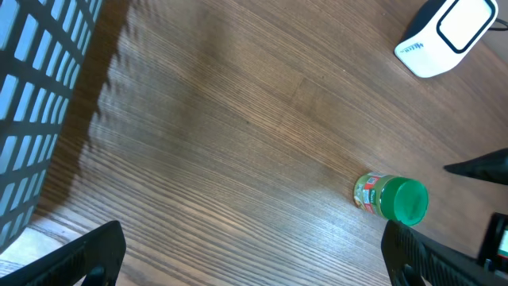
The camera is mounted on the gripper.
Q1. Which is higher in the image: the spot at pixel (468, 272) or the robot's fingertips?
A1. the robot's fingertips

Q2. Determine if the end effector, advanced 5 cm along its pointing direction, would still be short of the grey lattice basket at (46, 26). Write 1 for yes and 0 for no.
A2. 1

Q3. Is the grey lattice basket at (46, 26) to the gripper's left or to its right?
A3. left

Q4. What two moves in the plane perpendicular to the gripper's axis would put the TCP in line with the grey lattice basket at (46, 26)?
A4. 13.5 cm to the left and 6.8 cm up

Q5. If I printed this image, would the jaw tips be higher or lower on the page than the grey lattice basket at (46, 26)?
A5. lower

